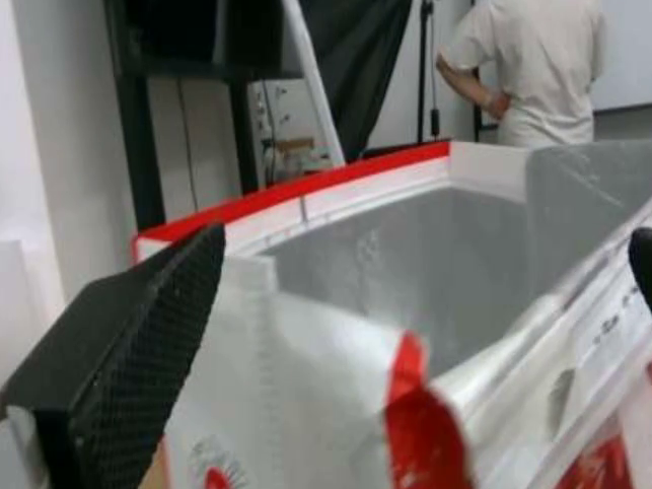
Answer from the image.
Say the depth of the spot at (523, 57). 66.0 in
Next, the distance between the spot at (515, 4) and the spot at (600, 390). 69.9 in
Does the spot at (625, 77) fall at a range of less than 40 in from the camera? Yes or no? No
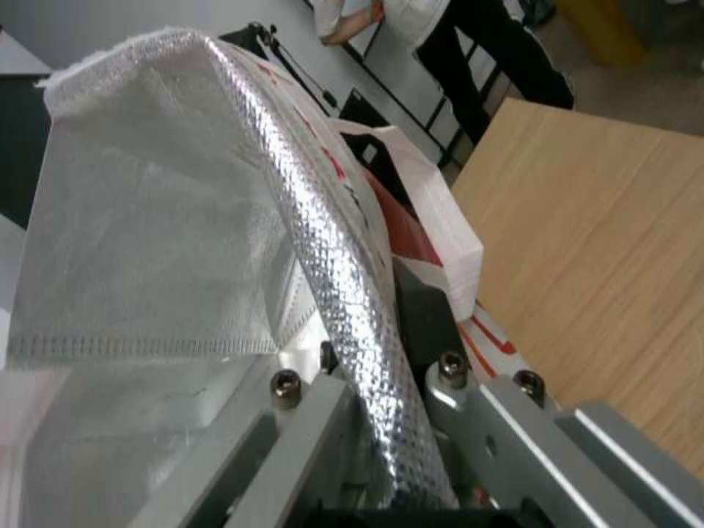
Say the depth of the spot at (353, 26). 65.5 in
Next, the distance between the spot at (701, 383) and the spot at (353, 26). 67.5 in
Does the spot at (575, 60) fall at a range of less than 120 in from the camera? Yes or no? Yes
